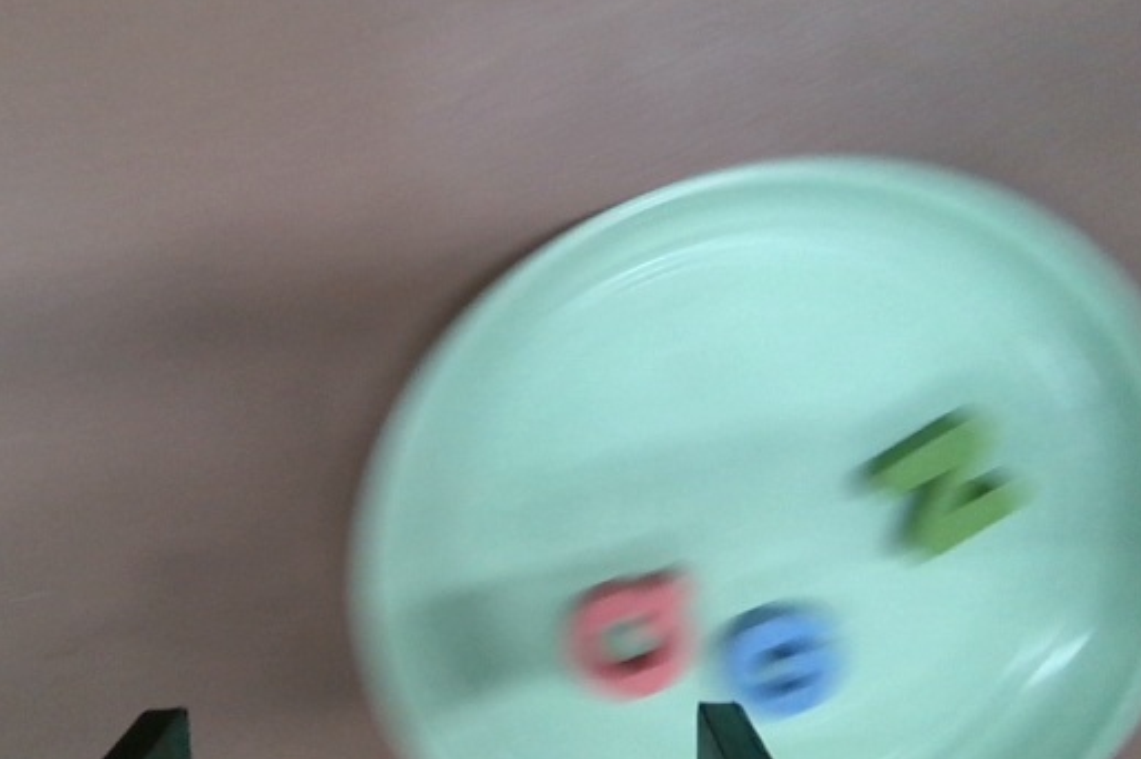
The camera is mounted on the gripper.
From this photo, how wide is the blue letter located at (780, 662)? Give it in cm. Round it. I'd say 3 centimeters.
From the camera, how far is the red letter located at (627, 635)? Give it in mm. 229 millimeters or so.
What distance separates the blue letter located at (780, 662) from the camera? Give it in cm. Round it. 23 centimeters.
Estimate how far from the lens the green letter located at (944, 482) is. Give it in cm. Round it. Approximately 22 centimeters.
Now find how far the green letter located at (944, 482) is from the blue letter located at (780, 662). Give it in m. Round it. 0.06 meters or so.
